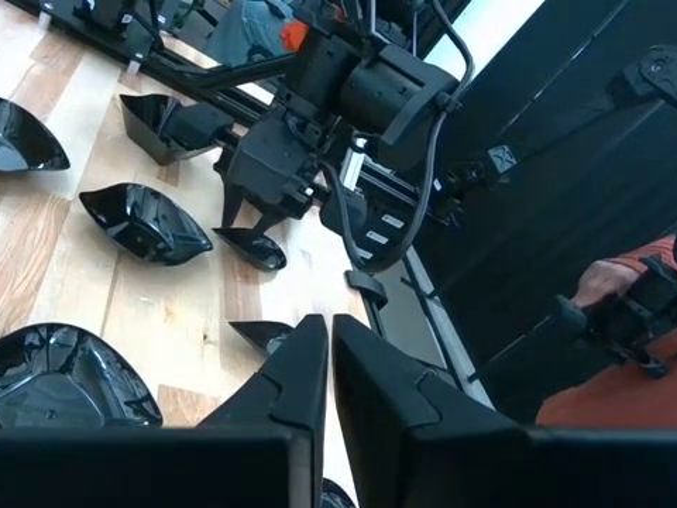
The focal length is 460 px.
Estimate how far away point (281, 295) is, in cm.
45.0
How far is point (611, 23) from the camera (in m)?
2.117
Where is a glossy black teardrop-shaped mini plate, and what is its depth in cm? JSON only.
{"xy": [50, 380], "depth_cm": 24.6}
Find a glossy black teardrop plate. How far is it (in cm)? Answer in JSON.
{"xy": [140, 218], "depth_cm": 36.2}
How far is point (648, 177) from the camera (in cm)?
182.0
